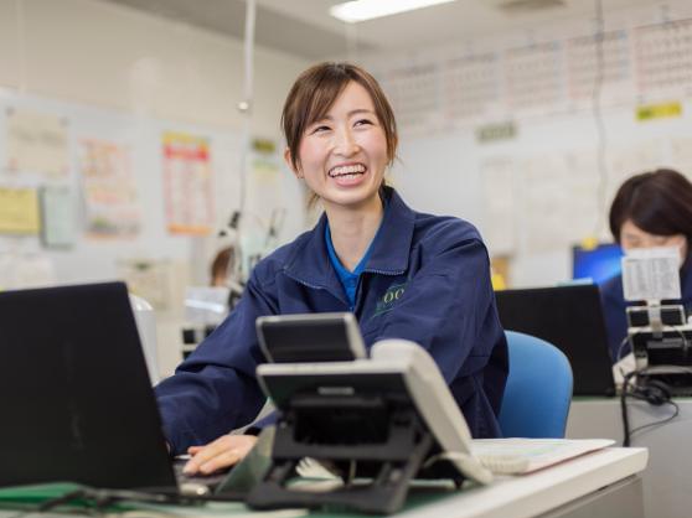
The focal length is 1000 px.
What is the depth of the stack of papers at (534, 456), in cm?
134.8
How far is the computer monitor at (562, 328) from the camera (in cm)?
244.5
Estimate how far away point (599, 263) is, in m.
3.71
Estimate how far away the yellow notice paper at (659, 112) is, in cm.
421.1
